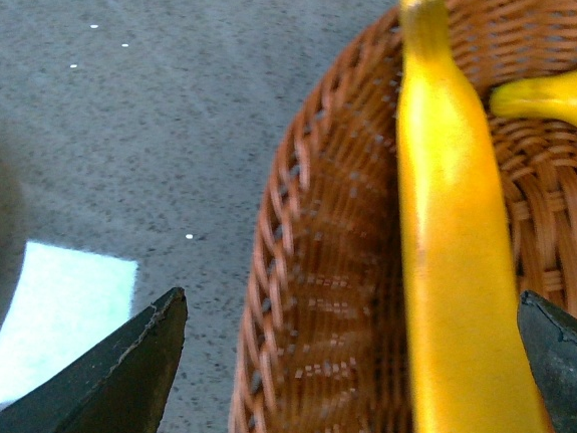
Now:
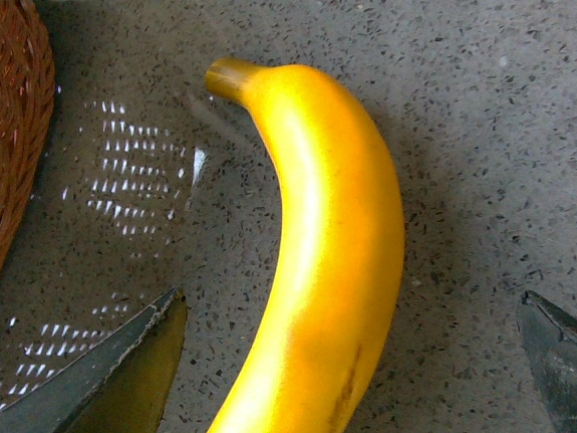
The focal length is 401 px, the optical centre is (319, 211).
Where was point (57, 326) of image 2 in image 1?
out of view
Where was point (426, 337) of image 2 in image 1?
out of view
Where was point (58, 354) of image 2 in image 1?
out of view
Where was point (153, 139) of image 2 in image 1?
out of view
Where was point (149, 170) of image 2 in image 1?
out of view
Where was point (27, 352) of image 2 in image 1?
out of view
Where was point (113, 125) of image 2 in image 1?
out of view
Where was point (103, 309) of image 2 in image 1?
out of view
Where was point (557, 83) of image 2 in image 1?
[48, 96]
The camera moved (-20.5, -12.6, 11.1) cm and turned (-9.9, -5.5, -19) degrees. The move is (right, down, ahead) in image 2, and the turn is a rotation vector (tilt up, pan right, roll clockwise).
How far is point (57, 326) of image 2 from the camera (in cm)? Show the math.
Match in image 1: out of view, so can't triangulate
Depth ≈ 16.8 cm
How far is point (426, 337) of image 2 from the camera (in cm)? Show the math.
Match in image 1: out of view, so can't triangulate
Depth ≈ 14.0 cm
